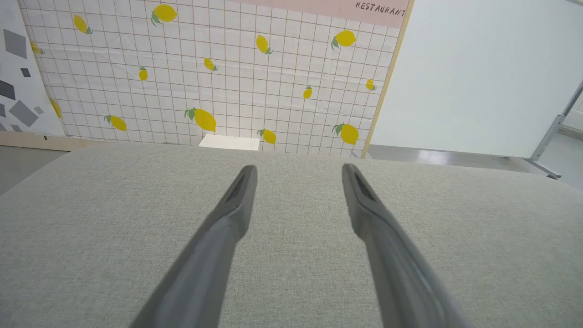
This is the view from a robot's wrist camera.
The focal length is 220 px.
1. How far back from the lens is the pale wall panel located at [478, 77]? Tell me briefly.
In camera coordinates, the pale wall panel located at [478, 77] has a depth of 1014 mm.
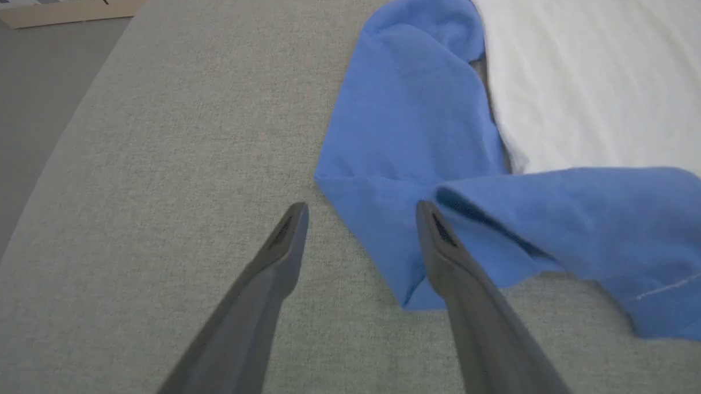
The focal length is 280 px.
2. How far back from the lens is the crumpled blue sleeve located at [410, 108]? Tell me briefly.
In camera coordinates, the crumpled blue sleeve located at [410, 108] has a depth of 201 mm.
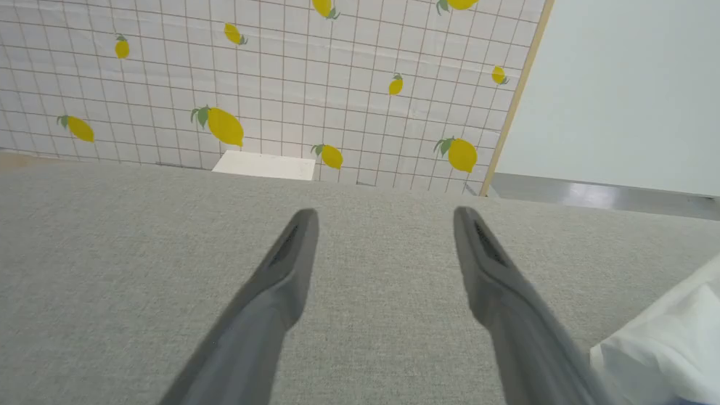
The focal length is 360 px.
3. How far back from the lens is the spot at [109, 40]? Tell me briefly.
In camera coordinates, the spot at [109, 40] has a depth of 742 mm.
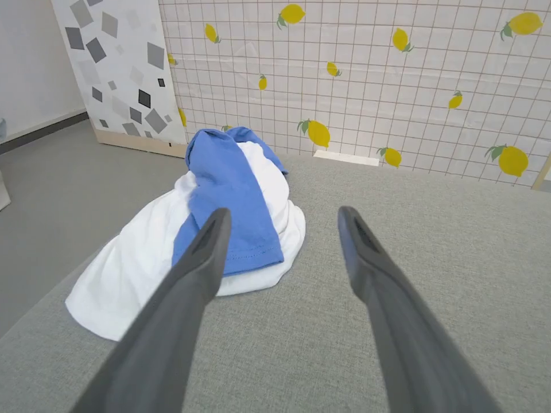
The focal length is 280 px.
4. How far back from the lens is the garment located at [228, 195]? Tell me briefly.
In camera coordinates, the garment located at [228, 195] has a depth of 279 mm.
